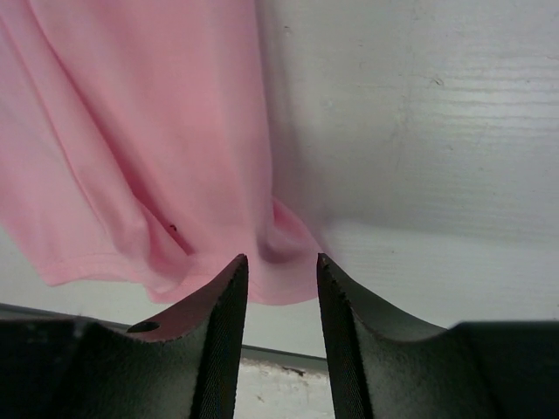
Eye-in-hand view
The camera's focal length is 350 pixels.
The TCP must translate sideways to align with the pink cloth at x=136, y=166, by 7 centimeters to the left.
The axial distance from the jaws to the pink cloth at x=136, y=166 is 5 centimeters.
